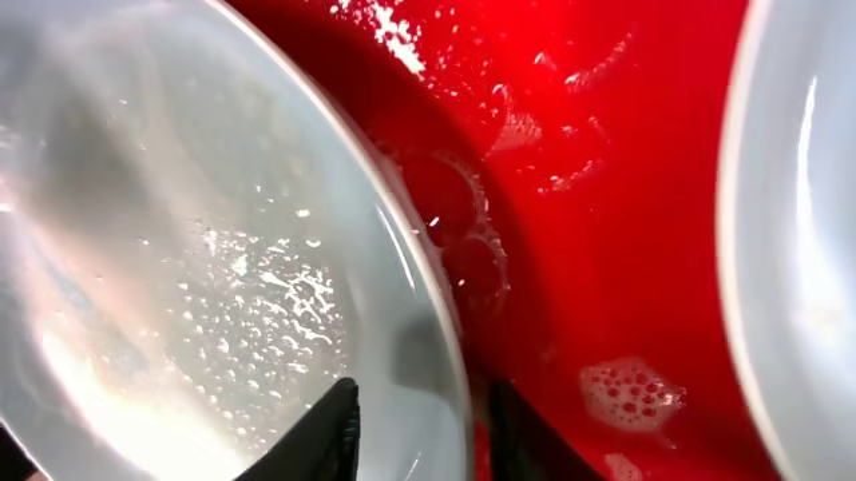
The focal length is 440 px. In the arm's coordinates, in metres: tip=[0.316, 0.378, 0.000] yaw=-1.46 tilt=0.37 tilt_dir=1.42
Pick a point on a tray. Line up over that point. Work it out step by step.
Tray: at (602, 201)
Going straight down, the gripper lands at: (426, 392)
Error right in the image ≈ 0.031 m
Error up in the image ≈ 0.046 m
Image right, in the arm's axes = (cos(yaw), sin(yaw)) = (cos(-1.46), sin(-1.46)) = (0.111, -0.994)
Image up, in the arm's axes = (-sin(yaw), cos(yaw)) = (0.994, 0.111)
Move = error right * image right + error up * image up = 0.031 * (0.111, -0.994) + 0.046 * (0.994, 0.111) = (0.049, -0.026) m
New position = tip + move = (0.316, 0.378) + (0.049, -0.026) = (0.365, 0.352) m
Distance to move = sqrt(0.049^2 + (-0.026)^2) = 0.055 m
Lined up before moving (within 0.02 m)? 0.055 >= 0.02, so no
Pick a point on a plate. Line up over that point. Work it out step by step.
Plate: at (162, 269)
Going straight down, the gripper lands at: (426, 392)
Error right in the image ≈ -0.079 m
Error up in the image ≈ 0.017 m
Image right, in the arm's axes = (cos(yaw), sin(yaw)) = (cos(-1.46), sin(-1.46)) = (0.111, -0.994)
Image up, in the arm's axes = (-sin(yaw), cos(yaw)) = (0.994, 0.111)
Move = error right * image right + error up * image up = -0.079 * (0.111, -0.994) + 0.017 * (0.994, 0.111) = (0.008, 0.080) m
New position = tip + move = (0.316, 0.378) + (0.008, 0.080) = (0.324, 0.458) m
Distance to move = sqrt(0.008^2 + 0.080^2) = 0.080 m
Lined up before moving (within 0.02 m)? 0.080 >= 0.02, so no
